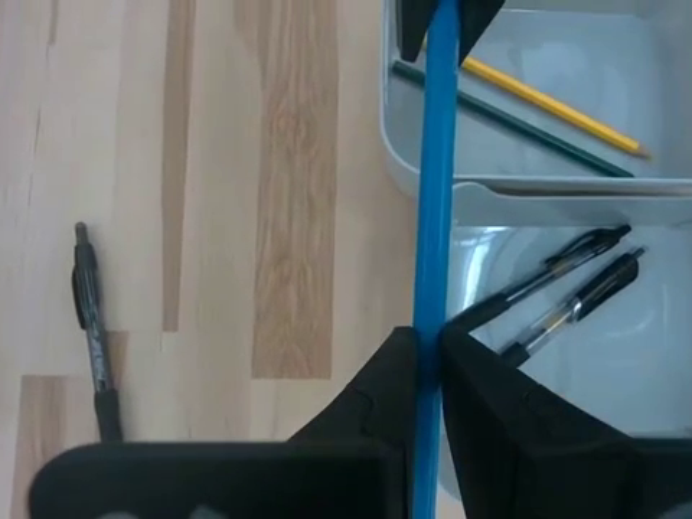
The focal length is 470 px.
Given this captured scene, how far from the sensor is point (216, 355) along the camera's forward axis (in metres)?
0.28

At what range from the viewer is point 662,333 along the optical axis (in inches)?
10.46

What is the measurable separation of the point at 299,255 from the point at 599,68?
22.3 centimetres

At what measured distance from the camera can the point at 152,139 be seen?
29.3cm

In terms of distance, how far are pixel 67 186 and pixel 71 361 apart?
10.3 cm

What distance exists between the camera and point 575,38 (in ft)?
0.94

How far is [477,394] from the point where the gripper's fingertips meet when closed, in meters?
0.03

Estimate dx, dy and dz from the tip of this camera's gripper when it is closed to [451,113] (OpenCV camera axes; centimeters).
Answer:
(0.6, -5.4, 0.0)

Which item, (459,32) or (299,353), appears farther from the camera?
(299,353)

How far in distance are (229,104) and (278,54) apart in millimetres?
44

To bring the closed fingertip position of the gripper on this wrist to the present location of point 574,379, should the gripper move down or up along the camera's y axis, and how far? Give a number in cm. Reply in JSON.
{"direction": "down", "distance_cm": 5.2}

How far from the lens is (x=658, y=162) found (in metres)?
0.28

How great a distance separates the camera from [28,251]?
0.947 feet

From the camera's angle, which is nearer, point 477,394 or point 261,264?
point 477,394

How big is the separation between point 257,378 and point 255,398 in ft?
0.04

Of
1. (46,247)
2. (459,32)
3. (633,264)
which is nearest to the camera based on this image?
(459,32)

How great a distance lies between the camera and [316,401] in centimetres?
27.4

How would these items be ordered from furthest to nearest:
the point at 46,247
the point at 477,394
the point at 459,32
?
1. the point at 46,247
2. the point at 459,32
3. the point at 477,394

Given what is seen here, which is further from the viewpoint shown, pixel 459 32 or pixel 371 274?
pixel 371 274

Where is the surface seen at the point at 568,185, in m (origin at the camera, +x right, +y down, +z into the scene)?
(0.102, -0.034, 0.206)

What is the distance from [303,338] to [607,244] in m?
0.19

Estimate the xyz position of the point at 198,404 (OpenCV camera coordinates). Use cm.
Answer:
(-8.5, 8.4, 27.6)

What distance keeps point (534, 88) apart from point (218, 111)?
0.645 feet

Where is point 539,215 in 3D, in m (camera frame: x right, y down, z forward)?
(0.108, -0.024, 0.252)

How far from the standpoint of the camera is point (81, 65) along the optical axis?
0.30 m

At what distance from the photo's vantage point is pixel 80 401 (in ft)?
0.91

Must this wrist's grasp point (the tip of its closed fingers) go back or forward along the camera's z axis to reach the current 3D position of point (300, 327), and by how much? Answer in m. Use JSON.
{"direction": "forward", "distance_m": 0.171}
